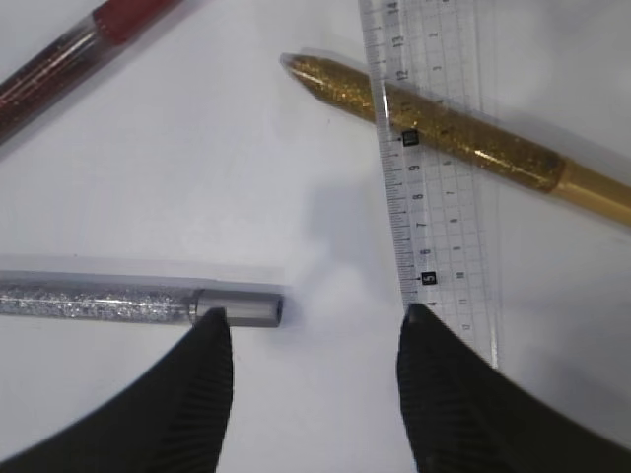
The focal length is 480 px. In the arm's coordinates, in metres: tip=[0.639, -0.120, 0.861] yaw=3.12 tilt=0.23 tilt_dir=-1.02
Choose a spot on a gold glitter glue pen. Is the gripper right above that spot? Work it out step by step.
Gold glitter glue pen: at (434, 128)
Going straight down, the gripper lands at: (329, 249)
Offset right in the image ≈ 0.035 m
Offset up in the image ≈ 0.045 m
Image right, in the arm's axes = (cos(yaw), sin(yaw)) = (cos(3.12), sin(3.12)) = (-1.000, 0.022)
Image up, in the arm's axes = (-sin(yaw), cos(yaw)) = (-0.022, -1.000)
Move = offset right × image right + offset up × image up = 0.035 × (-1.000, 0.022) + 0.045 × (-0.022, -1.000) = (-0.036, -0.044) m
Target = tip + move = (0.639, -0.120) + (-0.036, -0.044) = (0.603, -0.164) m
Length of the move = √((-0.036)² + (-0.044)²) = 0.057 m
Lined up (within 0.02 m)? 0.057 ≥ 0.02, so no
